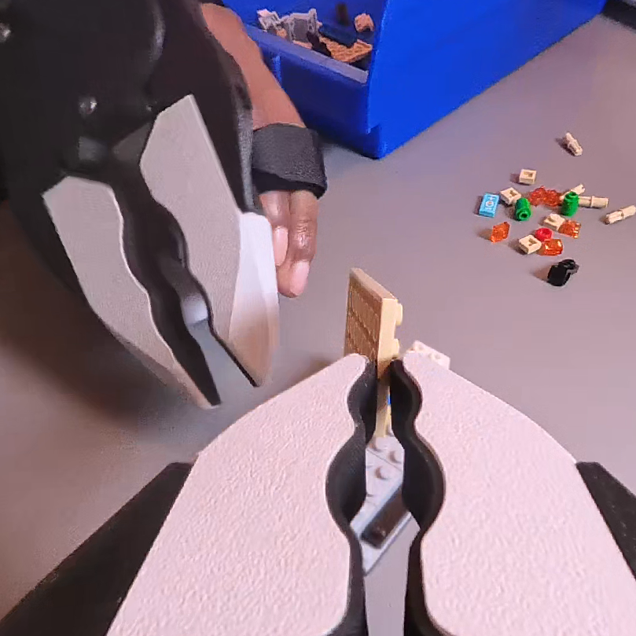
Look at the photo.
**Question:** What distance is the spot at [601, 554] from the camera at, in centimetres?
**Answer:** 7.3

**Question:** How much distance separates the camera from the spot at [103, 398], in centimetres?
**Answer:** 26.5

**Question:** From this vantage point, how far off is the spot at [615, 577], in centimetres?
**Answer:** 7.0

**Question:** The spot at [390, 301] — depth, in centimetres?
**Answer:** 14.1

